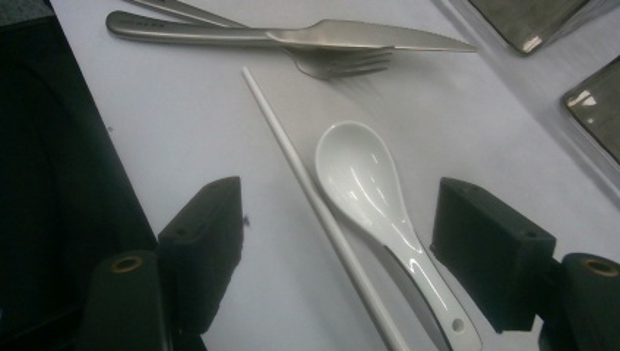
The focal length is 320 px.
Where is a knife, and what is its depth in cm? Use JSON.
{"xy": [334, 34], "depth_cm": 19.7}
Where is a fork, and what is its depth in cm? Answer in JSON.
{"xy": [326, 63], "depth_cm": 20.3}
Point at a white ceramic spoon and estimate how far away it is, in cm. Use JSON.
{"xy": [356, 168], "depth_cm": 17.2}
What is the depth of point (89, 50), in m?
0.197
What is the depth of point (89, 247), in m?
0.196
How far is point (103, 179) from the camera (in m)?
0.210
